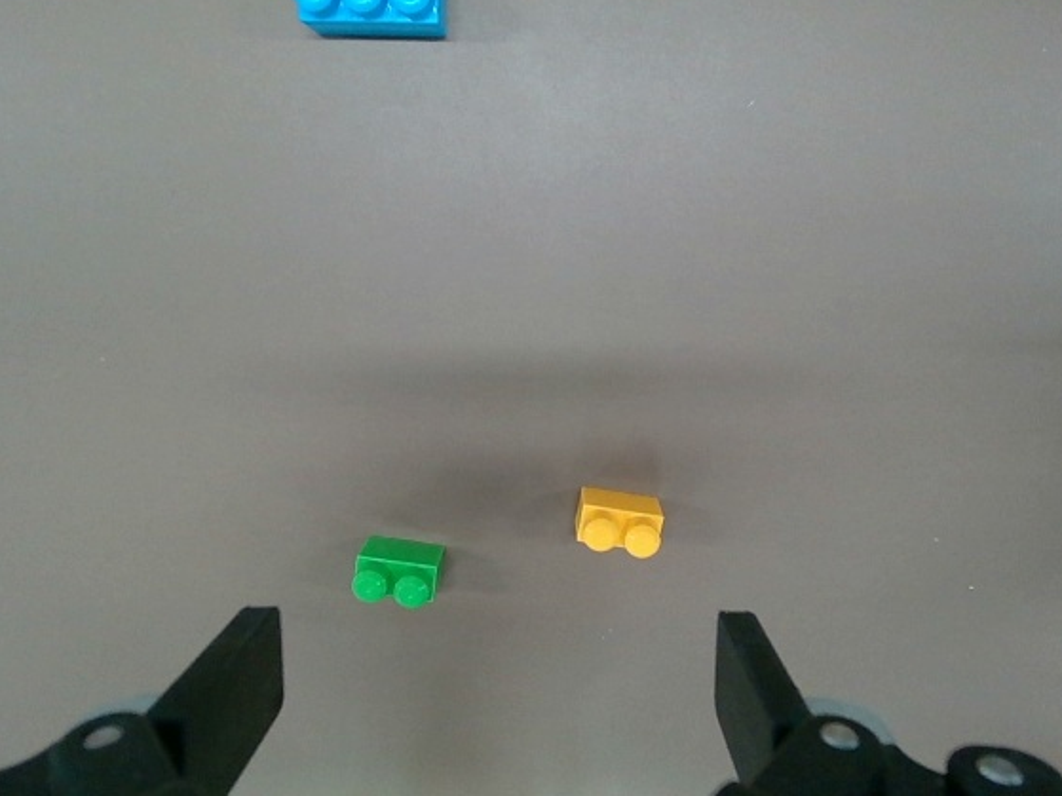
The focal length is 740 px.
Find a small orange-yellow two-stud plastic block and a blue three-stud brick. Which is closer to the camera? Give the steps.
Small orange-yellow two-stud plastic block: at (612, 519), depth ≈ 55.5 cm
Blue three-stud brick: at (350, 2), depth ≈ 48.0 cm
Comparison: 48.0 < 55.5
Closer to the camera: blue three-stud brick
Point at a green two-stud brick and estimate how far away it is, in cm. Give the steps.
Position in the image: (401, 568)
Edge pixels: (355, 565), (439, 579)
Span in pixels = √((439 − 355)² + (579 − 565)²) = 85 px
Actual span ≈ 6.6 cm
Distance = focal length × actual span / span in pixels = 740 × 6.6 / 85 = 57.5 cm
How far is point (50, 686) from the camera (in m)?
0.624
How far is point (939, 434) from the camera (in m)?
0.580
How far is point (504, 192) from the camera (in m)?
0.547
